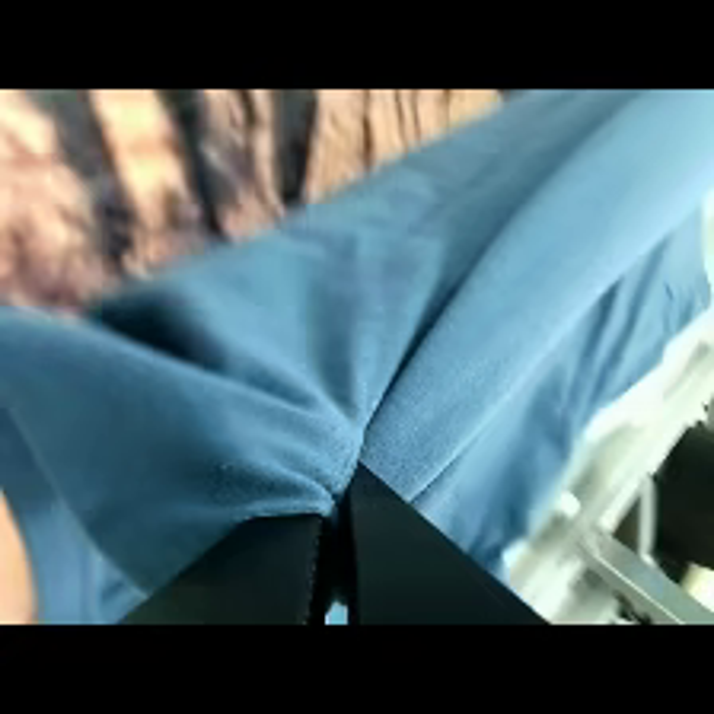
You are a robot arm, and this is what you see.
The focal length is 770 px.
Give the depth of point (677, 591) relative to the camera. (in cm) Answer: 59.2 centimetres
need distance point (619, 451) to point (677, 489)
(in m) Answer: 0.080 metres
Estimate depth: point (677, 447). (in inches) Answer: 29.0 inches
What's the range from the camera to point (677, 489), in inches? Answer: 28.7 inches
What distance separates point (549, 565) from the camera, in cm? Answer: 62.8 centimetres
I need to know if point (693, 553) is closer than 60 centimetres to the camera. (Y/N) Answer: N
